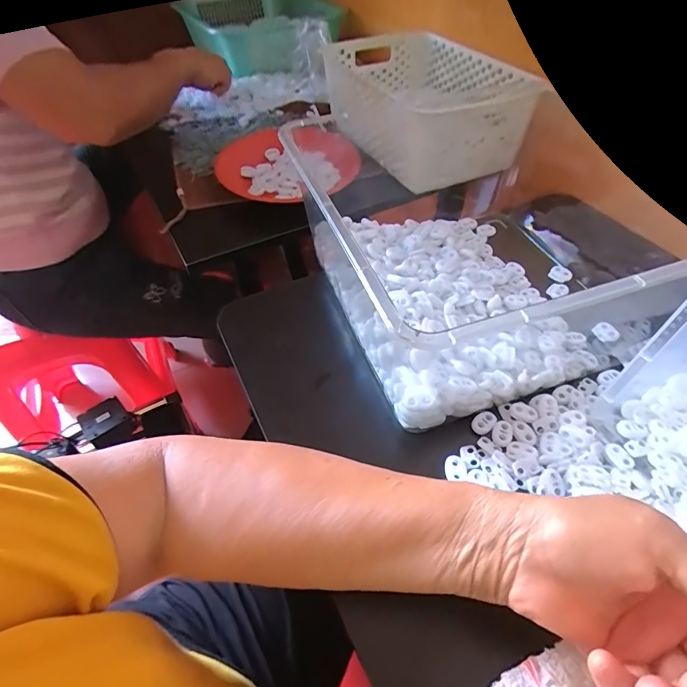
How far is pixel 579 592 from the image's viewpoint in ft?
0.683

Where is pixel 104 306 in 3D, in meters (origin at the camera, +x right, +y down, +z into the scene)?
(-0.434, -0.067, 0.767)

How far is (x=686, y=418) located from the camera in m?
0.318

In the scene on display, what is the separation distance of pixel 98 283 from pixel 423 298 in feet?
2.031

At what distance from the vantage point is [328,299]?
44.9 centimetres

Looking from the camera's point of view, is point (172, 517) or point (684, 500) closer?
point (172, 517)

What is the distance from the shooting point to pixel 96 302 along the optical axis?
75.8cm

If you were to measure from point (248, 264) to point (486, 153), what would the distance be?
0.368 metres

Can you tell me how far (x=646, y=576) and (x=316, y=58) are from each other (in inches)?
33.64

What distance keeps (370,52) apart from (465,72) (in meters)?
0.172

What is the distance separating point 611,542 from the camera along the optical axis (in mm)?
199

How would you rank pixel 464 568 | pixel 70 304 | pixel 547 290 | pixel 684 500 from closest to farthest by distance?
pixel 464 568 → pixel 684 500 → pixel 547 290 → pixel 70 304

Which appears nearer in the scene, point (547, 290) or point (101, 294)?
point (547, 290)

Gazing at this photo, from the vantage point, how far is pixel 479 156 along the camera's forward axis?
1.945 feet

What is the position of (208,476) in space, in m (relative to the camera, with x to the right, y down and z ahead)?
(-0.085, 0.084, 0.266)

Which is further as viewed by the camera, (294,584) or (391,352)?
(391,352)

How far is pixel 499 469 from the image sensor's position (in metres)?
0.317

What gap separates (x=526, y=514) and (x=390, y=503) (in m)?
0.072

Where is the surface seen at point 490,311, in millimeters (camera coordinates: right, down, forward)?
(144, -31, 412)

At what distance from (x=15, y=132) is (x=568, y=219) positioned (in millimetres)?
756

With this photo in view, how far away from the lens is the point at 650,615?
0.215m

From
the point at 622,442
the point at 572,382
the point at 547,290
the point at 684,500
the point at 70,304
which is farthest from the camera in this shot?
the point at 70,304

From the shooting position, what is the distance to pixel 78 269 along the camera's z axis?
720 mm
